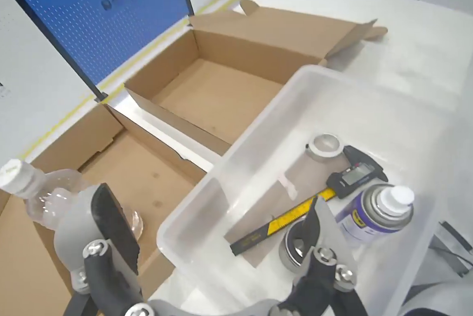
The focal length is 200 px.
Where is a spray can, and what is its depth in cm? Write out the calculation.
Position in the image: (382, 210)
Edge pixels: (367, 188), (386, 235)
Size in pixels = sqrt((386 - 367)^2 + (235 - 188)^2) = 51 px
True size ≈ 4.3 cm
Distance from the camera = focal length * true size / size in pixels = 200 * 4.3 / 51 = 16.9 cm
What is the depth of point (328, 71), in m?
0.25
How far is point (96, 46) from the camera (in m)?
1.82
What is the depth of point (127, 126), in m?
0.40
